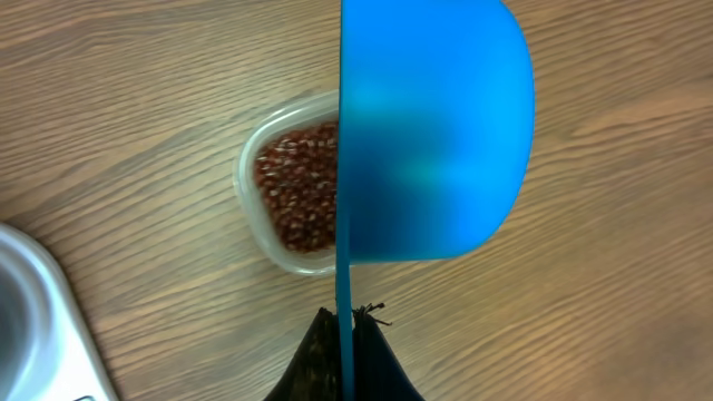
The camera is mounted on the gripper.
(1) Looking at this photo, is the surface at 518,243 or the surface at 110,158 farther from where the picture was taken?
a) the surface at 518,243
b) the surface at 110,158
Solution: a
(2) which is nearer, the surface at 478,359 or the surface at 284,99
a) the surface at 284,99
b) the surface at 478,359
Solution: a
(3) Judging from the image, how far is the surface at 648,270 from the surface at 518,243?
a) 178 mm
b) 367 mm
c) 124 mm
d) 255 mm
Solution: a
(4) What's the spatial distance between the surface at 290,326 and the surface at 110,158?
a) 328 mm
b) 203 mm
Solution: b
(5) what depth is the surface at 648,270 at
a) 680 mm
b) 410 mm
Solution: b
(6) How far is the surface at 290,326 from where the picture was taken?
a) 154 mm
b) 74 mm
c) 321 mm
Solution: c
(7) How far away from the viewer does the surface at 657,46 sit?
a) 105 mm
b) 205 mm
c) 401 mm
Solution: c
